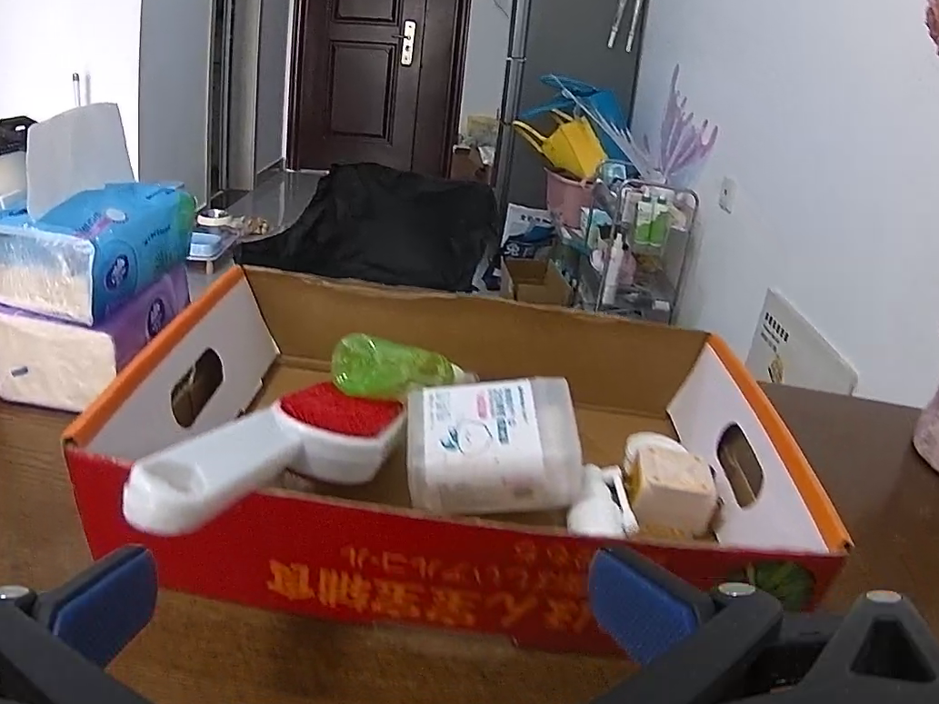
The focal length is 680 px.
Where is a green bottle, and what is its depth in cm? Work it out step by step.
Position in the image: (375, 370)
Opposite edges: (390, 399), (403, 345)
Span in the image = sqrt((403 - 390)^2 + (399 - 345)^2) = 56 px
Physical span: about 3.1 cm
Distance = focal length * physical span / span in the image = 680 * 3.1 / 56 = 37.6 cm
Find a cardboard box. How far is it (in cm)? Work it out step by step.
Position in the image: (537, 283)
Opposite edges: (501, 279), (569, 285)
Span in the image = sqrt((569 - 501)^2 + (285 - 279)^2) = 68 px
Physical span: about 22.9 cm
Distance = focal length * physical span / span in the image = 680 * 22.9 / 68 = 229.0 cm
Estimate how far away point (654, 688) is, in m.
0.069
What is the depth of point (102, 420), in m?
0.273
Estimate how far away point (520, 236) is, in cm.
264.4
